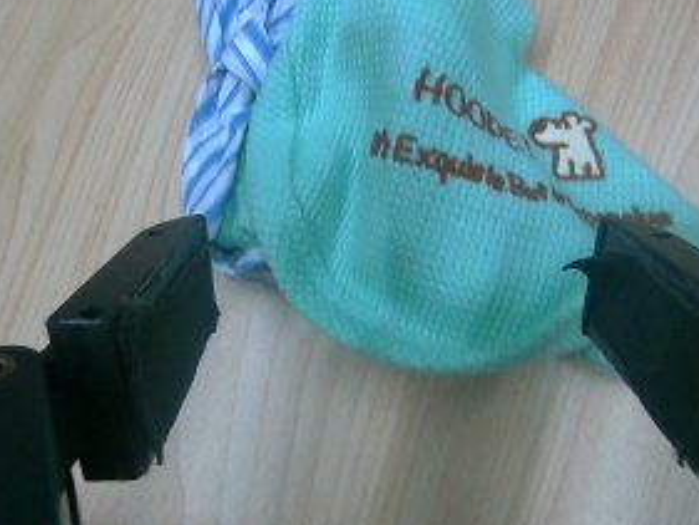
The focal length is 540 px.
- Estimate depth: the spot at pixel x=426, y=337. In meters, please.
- About 0.145 m.
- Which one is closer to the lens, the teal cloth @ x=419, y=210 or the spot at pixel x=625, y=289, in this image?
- The spot at pixel x=625, y=289.
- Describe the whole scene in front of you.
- A teal textured fabric item with brown lettering and a small white animal design lies on a pale wood-grain surface. A blue and white striped, braided-looking piece of fabric runs along its left side. My two dark gripper fingers reach in from the left and right edges of the view.
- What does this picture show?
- It shows a teal cloth item with striped fabric attached or beside it, lying on a light wood-look surface between my dark gripper fingers.
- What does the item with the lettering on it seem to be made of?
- Soft woven or knitted fabric
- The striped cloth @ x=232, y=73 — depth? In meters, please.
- About 0.177 m.
